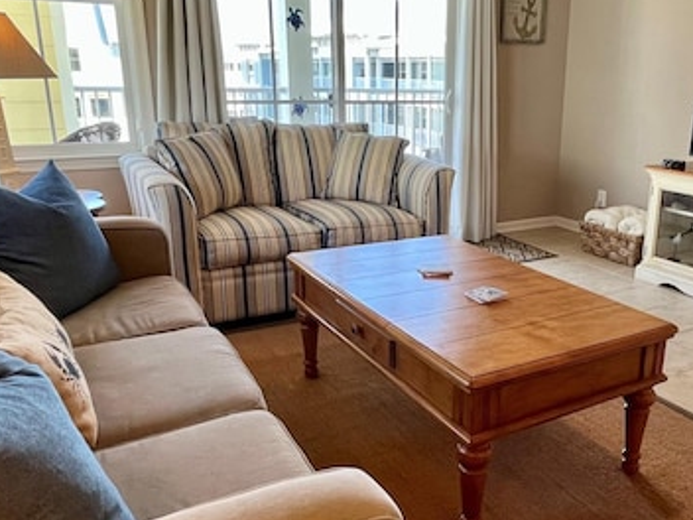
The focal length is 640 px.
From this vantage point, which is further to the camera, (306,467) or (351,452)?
(351,452)

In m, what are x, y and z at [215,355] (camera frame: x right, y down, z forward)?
(-0.33, 0.25, 1.75)

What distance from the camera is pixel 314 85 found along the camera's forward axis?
4167mm

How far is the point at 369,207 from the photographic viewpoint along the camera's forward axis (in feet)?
11.0

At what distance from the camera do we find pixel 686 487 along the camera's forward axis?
1.77m

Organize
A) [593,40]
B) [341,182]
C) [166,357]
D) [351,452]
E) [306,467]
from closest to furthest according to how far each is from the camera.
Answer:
[306,467]
[166,357]
[351,452]
[341,182]
[593,40]

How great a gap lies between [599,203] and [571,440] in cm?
290

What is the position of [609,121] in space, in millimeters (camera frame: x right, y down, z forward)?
(1910, -1009, 4424)

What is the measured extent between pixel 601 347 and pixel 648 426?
0.73m

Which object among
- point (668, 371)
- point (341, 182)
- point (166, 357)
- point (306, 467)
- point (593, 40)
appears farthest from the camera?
point (593, 40)

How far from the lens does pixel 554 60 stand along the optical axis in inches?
186

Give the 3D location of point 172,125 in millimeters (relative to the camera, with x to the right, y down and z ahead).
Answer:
(-883, -703, 3549)

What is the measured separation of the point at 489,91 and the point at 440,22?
58cm

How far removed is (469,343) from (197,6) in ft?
8.86

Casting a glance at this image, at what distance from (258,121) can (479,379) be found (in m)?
2.48

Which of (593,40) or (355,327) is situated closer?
(355,327)

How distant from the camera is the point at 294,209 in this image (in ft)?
11.0

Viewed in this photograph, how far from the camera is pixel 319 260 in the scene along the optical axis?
7.90 ft

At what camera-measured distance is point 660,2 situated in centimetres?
391

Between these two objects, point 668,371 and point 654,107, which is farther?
point 654,107

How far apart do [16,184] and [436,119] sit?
272 centimetres

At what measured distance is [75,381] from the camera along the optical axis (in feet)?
4.40

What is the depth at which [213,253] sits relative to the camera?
9.63 feet
